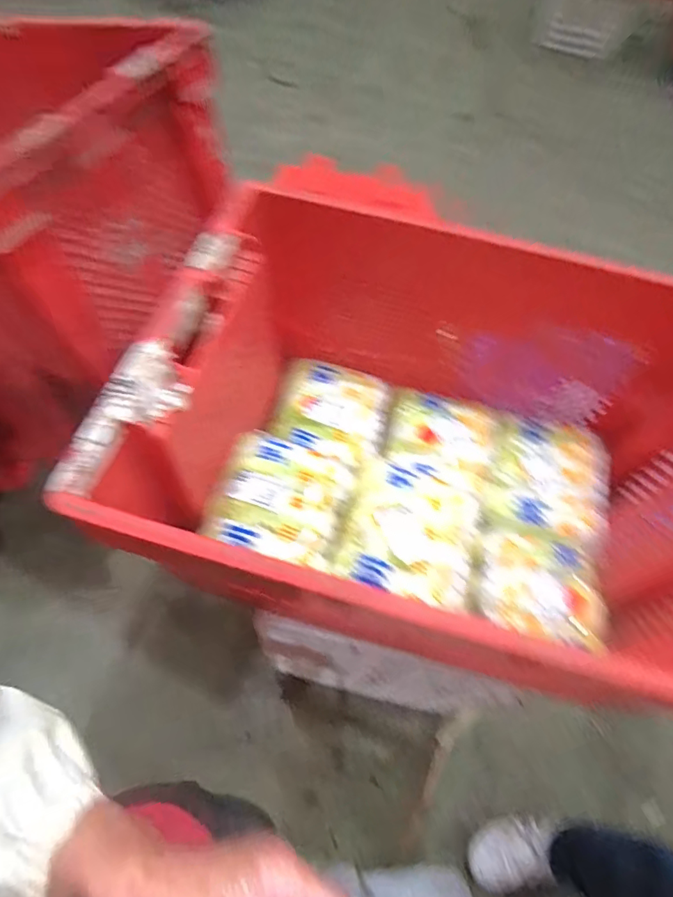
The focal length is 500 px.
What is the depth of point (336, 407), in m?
0.690
